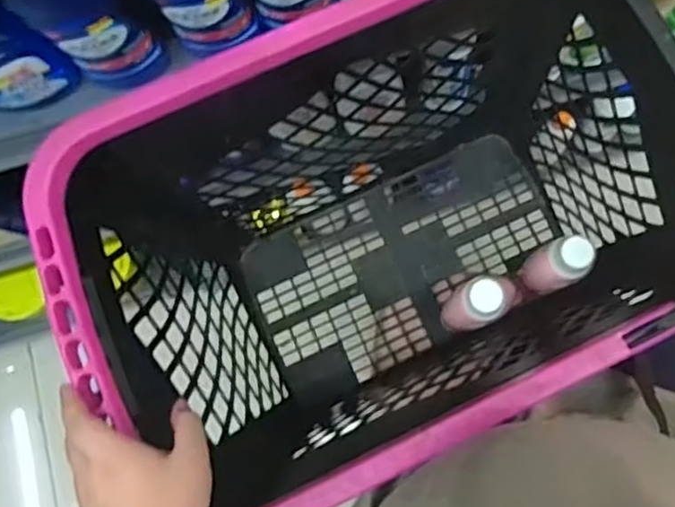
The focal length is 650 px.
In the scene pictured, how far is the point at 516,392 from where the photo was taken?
1.644 feet

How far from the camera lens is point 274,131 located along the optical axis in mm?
758

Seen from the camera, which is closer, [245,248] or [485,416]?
[485,416]

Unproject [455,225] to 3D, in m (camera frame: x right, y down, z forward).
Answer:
(0.180, -0.043, 0.962)

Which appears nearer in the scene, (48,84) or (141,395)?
(141,395)

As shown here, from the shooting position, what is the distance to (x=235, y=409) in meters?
0.749

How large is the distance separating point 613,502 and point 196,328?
0.529m

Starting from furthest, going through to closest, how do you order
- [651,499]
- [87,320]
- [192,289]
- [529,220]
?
[529,220] > [192,289] > [87,320] > [651,499]

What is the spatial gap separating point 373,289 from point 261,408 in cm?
24.8

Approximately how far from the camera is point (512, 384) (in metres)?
0.507

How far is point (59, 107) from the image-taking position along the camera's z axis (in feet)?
2.267

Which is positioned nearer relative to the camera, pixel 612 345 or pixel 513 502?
pixel 513 502

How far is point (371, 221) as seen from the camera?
978mm

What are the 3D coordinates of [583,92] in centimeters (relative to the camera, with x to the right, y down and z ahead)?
(27.1, -17.7, 67.4)

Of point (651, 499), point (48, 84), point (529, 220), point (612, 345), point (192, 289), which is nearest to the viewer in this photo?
point (651, 499)

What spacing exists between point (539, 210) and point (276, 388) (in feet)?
1.492

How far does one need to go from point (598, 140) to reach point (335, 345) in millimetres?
474

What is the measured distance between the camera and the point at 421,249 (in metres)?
0.963

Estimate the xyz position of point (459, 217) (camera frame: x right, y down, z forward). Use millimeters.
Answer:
(186, -55, 964)

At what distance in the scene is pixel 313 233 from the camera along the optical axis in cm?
98.9

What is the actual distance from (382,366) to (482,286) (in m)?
0.300

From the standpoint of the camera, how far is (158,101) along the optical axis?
0.579 meters

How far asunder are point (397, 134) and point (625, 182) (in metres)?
0.293
